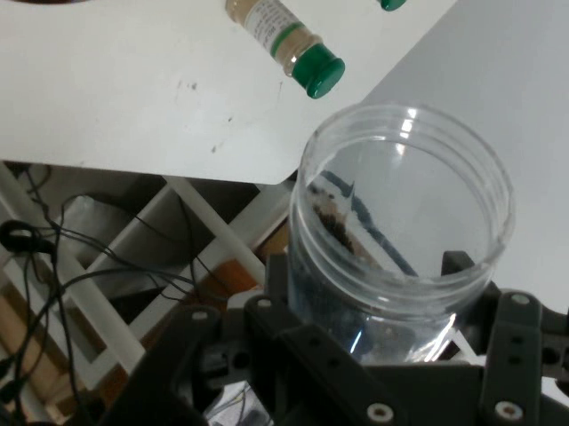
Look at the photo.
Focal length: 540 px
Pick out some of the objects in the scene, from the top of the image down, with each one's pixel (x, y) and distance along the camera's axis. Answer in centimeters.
1. spice bottle: [302, 54]; 39.4 cm
2. white metal rack: [236, 239]; 121.3 cm

